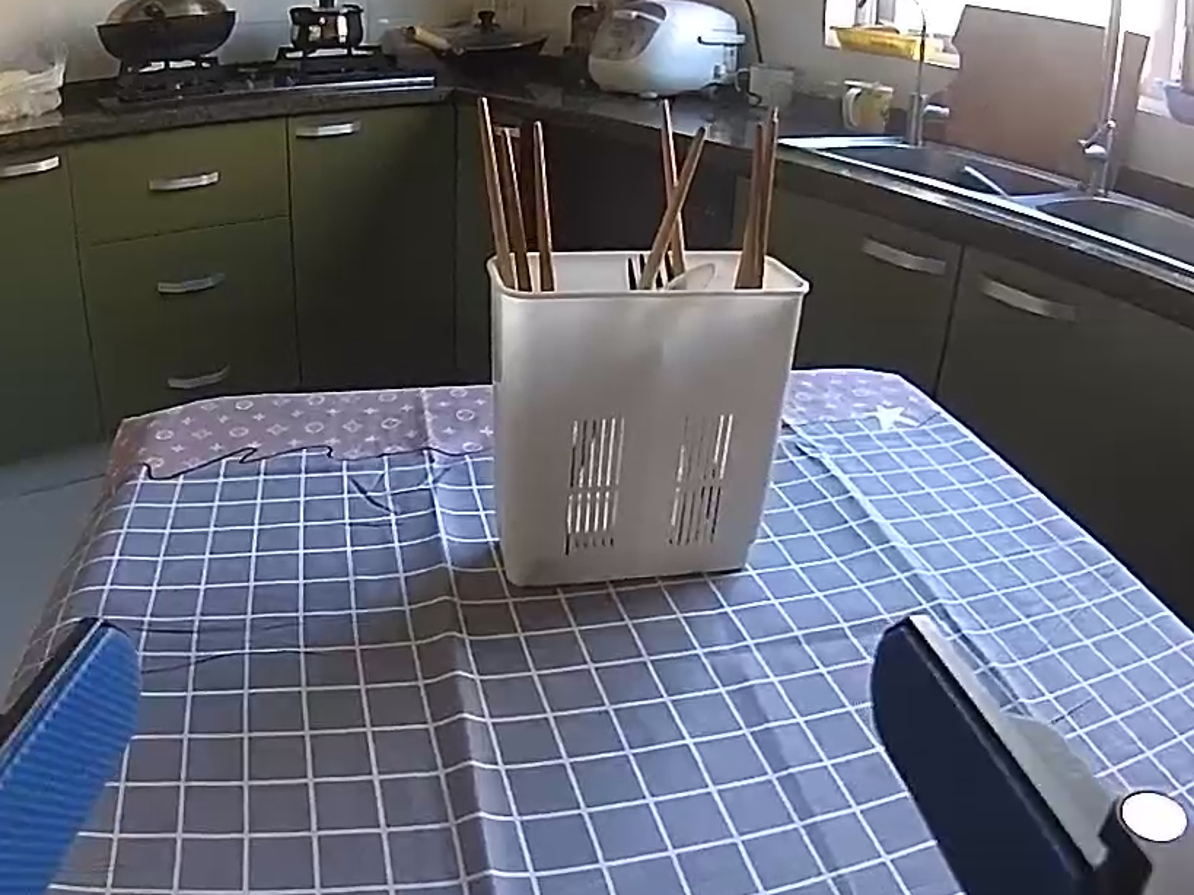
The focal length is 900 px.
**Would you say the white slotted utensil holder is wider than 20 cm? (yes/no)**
no

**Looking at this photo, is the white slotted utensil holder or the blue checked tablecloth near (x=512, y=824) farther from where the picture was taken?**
Farther: the white slotted utensil holder

